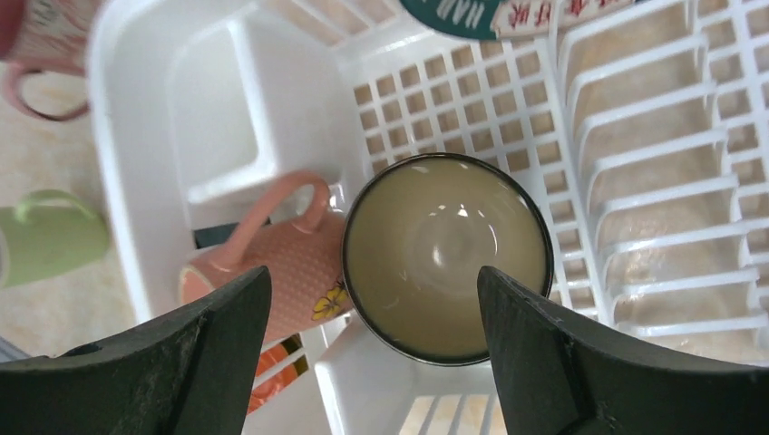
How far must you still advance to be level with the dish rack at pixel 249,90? 12.6 centimetres
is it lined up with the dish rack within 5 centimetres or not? no
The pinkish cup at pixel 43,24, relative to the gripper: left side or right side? left
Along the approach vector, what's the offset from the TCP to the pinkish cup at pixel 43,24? 22.1 centimetres
